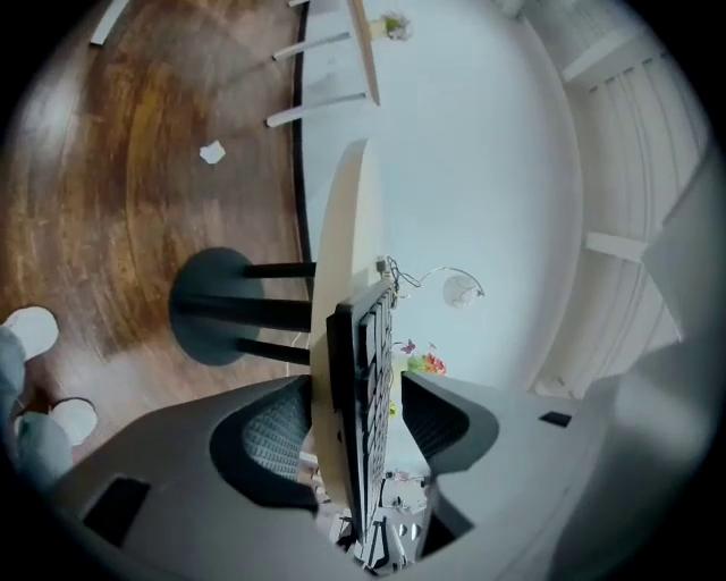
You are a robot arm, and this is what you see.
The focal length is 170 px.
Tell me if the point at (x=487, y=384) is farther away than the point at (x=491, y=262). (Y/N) Y
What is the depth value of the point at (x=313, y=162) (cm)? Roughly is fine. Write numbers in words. one hundred thirty-two centimetres
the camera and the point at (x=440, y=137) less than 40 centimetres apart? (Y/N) N
